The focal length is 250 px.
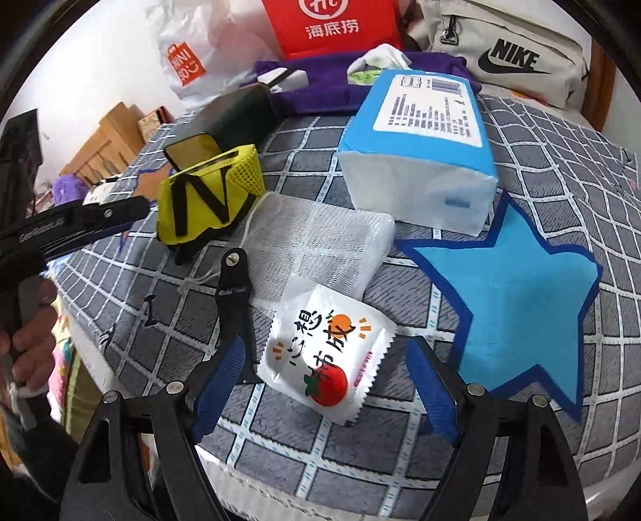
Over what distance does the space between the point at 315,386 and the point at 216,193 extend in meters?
0.16

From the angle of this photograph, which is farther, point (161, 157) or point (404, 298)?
point (161, 157)

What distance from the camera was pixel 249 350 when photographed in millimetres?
135

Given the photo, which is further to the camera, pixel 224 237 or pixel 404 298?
pixel 224 237

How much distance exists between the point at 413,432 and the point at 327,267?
10.5 centimetres

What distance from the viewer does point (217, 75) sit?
1.075 feet

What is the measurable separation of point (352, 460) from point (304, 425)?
31mm

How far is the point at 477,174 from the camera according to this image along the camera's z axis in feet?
0.33

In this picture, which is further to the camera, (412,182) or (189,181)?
(189,181)

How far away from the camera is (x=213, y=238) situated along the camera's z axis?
0.19m

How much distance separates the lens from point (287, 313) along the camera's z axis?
134mm

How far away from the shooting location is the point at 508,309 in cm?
11.0

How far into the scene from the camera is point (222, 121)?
18.1cm

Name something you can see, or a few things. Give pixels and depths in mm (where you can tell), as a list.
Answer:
- blue tissue pack [421,140]: 111 mm
- white sachet [329,353]: 117 mm
- light blue star [517,313]: 107 mm
- white mesh bag [320,240]

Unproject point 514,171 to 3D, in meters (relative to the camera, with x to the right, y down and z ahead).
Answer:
(0.165, -0.089, 0.155)

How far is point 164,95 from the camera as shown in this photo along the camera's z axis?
21.05 inches

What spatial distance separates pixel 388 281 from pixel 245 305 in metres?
0.09

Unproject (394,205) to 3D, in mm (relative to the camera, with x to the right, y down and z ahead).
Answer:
(42, -41, 144)
